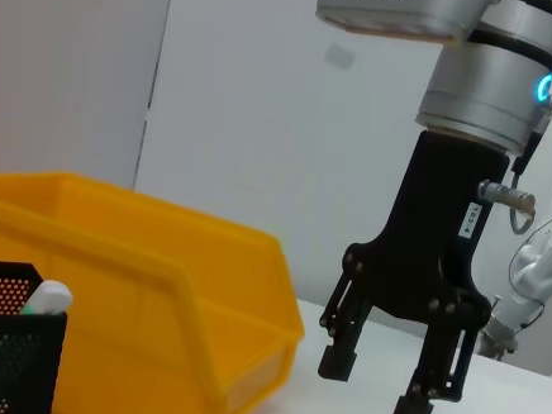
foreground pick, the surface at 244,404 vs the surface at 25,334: the surface at 25,334
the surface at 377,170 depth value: 84 cm
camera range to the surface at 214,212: 88 cm
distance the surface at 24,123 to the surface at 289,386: 31 cm
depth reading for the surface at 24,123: 65 cm
